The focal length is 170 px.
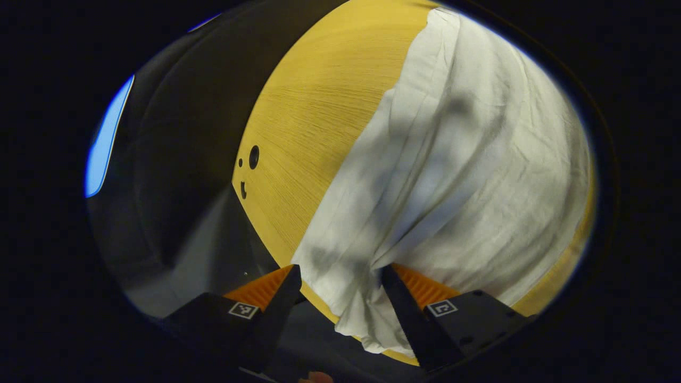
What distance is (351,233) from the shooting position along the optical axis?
154 mm

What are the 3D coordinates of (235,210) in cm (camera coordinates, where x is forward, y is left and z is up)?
(43.4, 30.7, -5.4)

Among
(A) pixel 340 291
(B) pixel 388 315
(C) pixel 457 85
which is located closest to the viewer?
(C) pixel 457 85

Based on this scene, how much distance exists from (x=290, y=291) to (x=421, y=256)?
10.2 cm

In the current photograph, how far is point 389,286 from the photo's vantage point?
0.109 metres

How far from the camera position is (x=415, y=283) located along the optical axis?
0.093 meters

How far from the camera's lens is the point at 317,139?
19.1cm

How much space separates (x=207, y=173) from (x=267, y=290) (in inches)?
15.87

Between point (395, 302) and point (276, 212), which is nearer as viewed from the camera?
point (395, 302)

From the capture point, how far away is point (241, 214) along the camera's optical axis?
17.52 inches

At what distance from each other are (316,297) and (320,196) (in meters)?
0.168

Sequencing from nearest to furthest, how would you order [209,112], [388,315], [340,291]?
[388,315], [340,291], [209,112]

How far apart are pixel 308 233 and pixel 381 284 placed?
10.8cm

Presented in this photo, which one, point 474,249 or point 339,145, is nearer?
point 474,249

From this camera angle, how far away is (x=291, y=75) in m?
0.238

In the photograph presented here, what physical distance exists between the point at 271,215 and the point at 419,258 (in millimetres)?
233

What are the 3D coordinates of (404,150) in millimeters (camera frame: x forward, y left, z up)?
(118, -48, 37)

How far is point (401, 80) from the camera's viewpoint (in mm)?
115

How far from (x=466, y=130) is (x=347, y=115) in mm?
120

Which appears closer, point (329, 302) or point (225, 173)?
point (329, 302)

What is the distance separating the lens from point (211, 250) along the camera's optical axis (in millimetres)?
361

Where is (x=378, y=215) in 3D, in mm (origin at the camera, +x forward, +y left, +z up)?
(134, -31, -20)

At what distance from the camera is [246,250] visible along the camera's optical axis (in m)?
0.438
